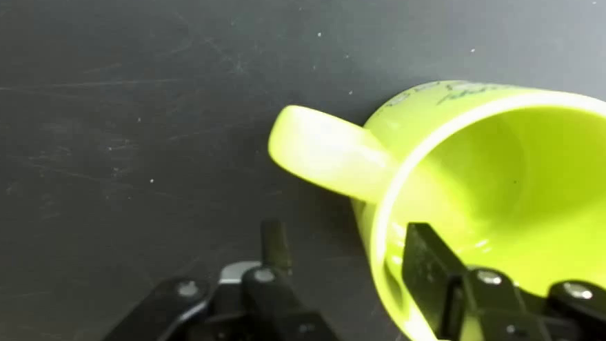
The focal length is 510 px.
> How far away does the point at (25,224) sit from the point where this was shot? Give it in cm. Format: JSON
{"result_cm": 25}
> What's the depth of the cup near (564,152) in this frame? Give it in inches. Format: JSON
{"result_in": 7}
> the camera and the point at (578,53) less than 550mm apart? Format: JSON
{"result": true}
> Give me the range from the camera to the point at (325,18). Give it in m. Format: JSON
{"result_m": 0.23}
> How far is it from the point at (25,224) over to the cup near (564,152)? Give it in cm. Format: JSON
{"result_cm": 25}
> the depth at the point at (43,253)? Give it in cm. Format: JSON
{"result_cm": 25}
